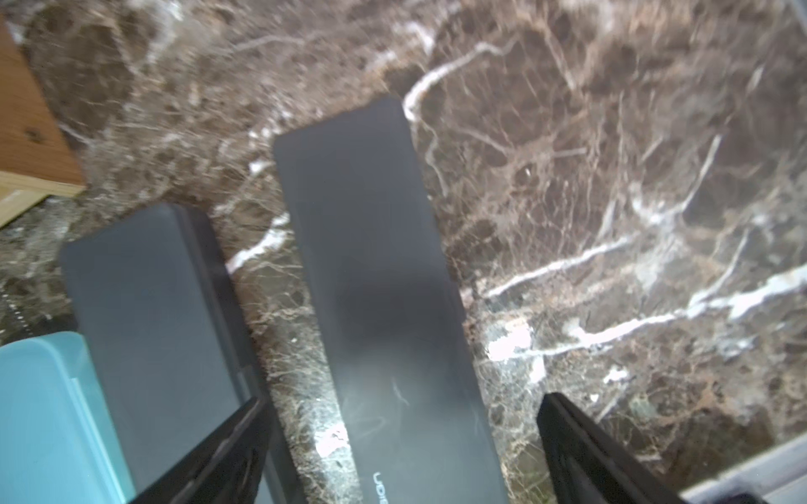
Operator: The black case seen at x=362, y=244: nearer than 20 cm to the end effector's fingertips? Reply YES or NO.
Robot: YES
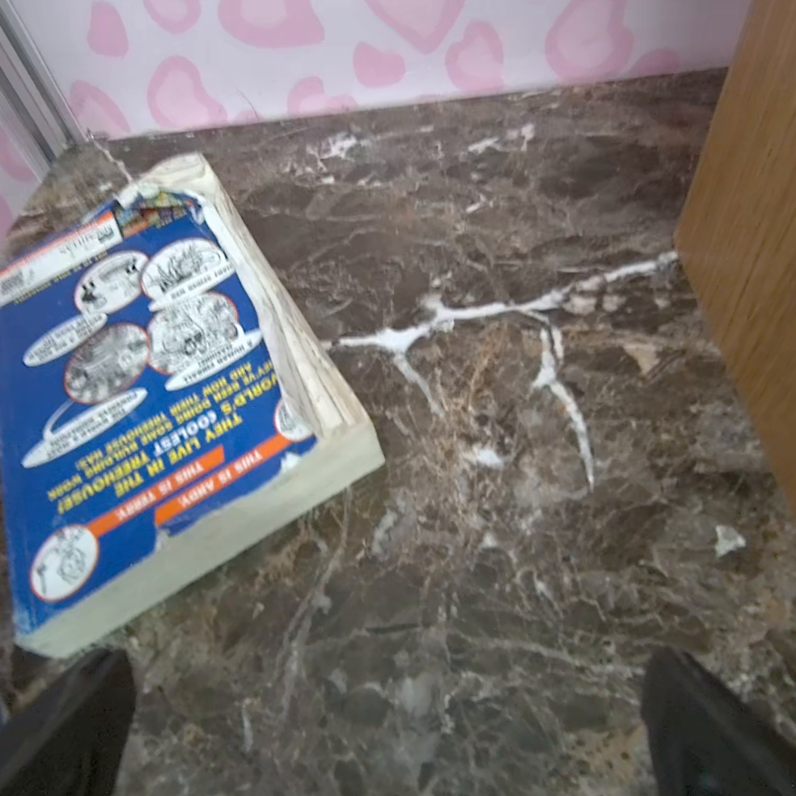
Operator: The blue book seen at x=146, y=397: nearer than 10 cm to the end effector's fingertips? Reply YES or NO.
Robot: NO
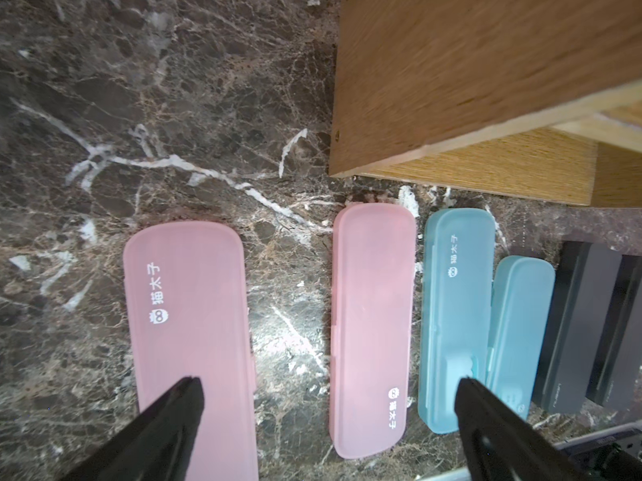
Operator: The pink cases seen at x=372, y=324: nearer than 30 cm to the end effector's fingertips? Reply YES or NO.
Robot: YES
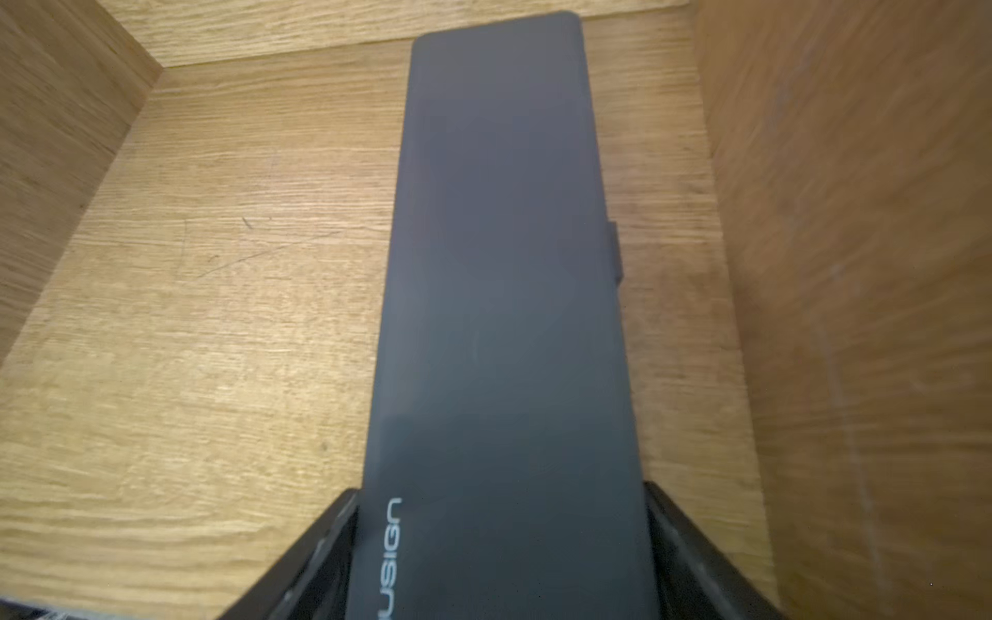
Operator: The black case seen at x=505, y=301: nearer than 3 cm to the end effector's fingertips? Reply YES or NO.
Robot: NO
